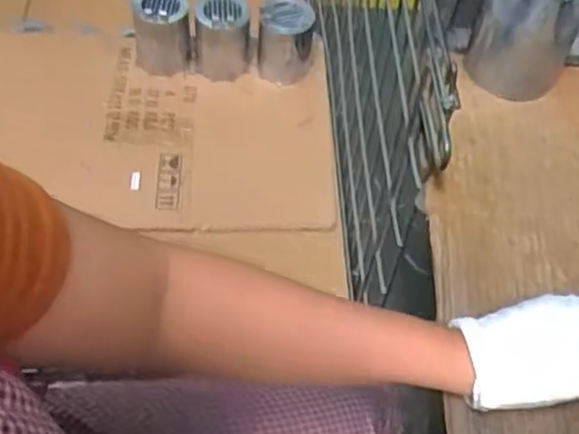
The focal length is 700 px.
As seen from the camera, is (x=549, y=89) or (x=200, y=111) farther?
(x=200, y=111)

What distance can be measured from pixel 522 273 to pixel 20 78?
909 millimetres

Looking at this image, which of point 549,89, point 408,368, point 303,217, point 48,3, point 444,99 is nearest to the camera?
point 408,368

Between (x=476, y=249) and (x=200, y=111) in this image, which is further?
(x=200, y=111)

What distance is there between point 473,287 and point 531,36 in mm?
229

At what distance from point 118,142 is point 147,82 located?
0.413 feet

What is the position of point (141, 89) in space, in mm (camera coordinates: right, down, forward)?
(-239, -205, 1130)

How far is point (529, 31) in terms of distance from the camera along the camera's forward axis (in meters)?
0.61

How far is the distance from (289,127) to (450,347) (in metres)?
0.76

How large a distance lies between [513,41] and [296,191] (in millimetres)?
589

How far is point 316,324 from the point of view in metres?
0.44

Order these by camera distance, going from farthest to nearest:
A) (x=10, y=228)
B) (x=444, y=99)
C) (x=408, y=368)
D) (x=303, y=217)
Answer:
(x=303, y=217) → (x=444, y=99) → (x=408, y=368) → (x=10, y=228)

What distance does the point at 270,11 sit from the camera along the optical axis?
1.09m

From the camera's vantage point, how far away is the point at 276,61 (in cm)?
112.3

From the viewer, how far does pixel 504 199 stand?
0.58 metres

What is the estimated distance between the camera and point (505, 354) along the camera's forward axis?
0.45 metres

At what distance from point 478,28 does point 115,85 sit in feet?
2.15

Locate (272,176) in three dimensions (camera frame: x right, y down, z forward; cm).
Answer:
(-2.9, -6.7, 117.6)

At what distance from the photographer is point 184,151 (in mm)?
1087

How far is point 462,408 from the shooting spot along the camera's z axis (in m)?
0.48

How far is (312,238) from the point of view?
1.02 meters

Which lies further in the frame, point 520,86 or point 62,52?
point 62,52

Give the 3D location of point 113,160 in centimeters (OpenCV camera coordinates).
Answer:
(-26.6, -8.5, 106.5)
